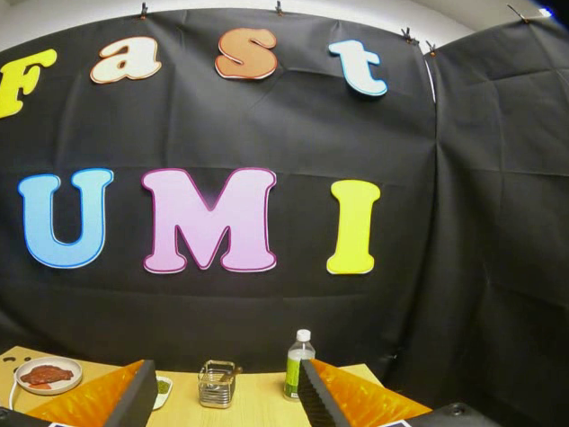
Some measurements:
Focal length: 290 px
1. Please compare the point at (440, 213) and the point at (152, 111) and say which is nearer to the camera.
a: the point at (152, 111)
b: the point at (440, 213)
a: the point at (152, 111)
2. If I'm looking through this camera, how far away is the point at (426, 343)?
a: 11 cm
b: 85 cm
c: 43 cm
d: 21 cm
b: 85 cm
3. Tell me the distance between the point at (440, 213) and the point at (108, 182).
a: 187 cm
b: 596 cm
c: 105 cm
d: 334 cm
c: 105 cm
